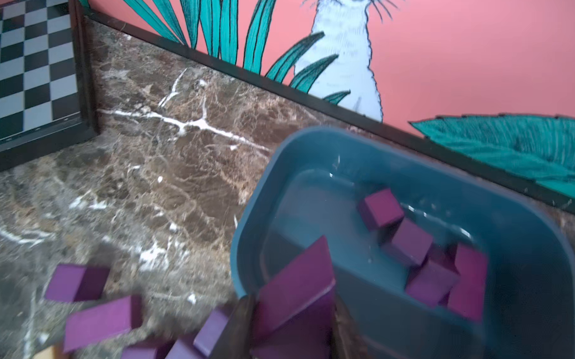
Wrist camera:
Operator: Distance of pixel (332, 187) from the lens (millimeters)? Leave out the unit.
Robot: 248
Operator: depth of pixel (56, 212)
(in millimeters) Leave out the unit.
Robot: 245
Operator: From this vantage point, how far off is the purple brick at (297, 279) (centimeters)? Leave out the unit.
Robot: 8.2
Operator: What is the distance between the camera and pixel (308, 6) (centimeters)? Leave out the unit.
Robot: 23.9
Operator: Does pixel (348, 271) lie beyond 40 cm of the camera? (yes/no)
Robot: No.
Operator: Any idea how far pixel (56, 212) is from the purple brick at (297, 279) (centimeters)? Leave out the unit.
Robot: 31.9
